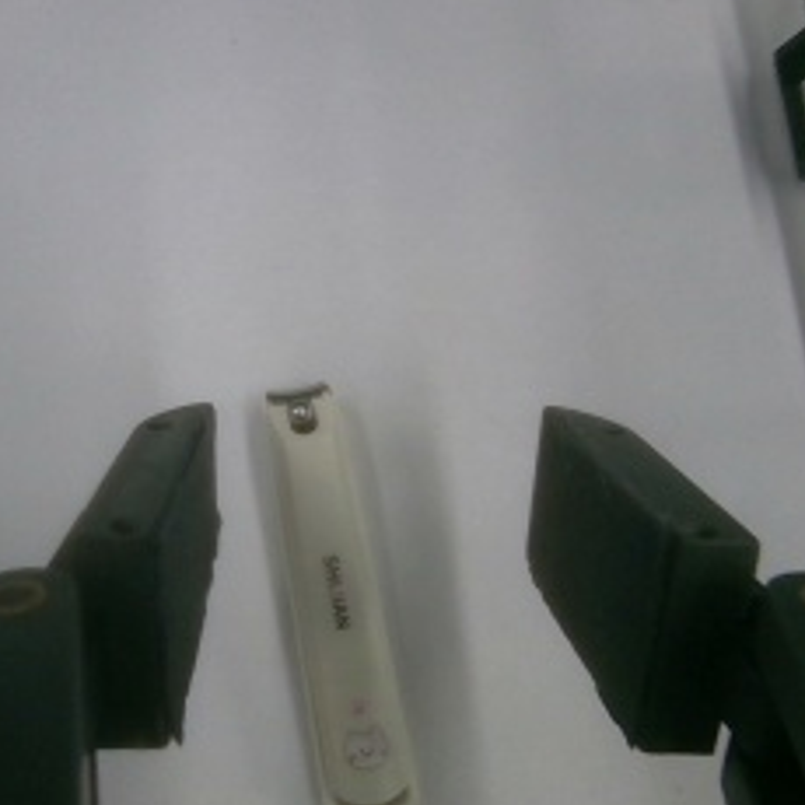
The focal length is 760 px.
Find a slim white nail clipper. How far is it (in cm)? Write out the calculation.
Location: (362, 743)
Edges: (294, 615), (381, 601)
Size in the image = √((381 − 294)² + (615 − 601)²) = 88 px
Actual size ≈ 1.4 cm
Distance from the camera = focal length × actual size / size in the image = 760 × 1.4 / 88 = 12.1 cm
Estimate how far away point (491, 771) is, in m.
0.127
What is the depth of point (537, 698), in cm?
12.9
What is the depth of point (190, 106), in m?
0.149
